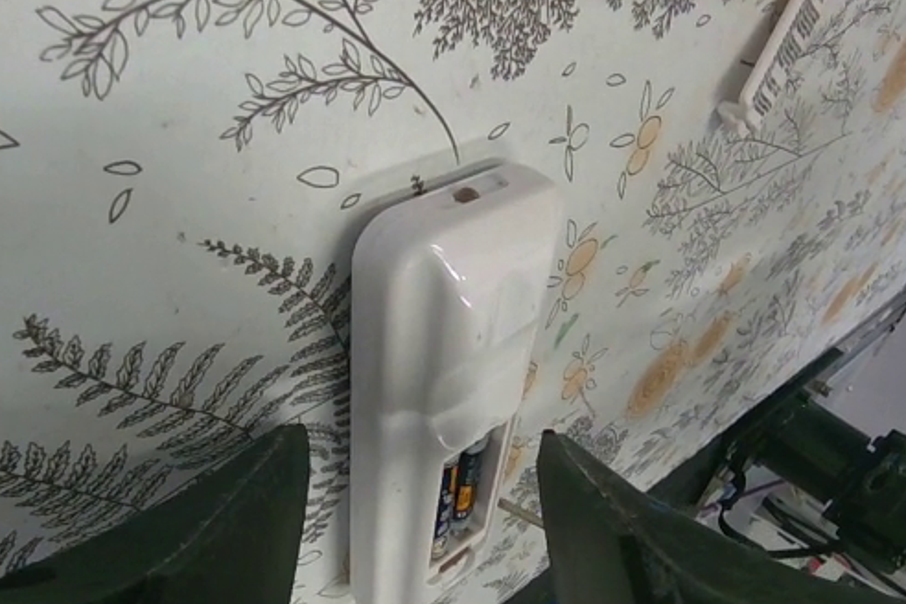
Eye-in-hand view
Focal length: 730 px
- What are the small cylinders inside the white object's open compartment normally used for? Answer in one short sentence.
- They are batteries, used to power a device.
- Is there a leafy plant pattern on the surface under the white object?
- Yes, there is.
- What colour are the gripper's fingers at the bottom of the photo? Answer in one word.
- Black
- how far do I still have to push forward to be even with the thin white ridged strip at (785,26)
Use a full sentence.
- Moving straight along its axis, the tool tip reaches the level of the thin white ridged strip at (785,26) after 11.1 centimeters.
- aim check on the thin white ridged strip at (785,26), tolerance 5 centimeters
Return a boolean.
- False
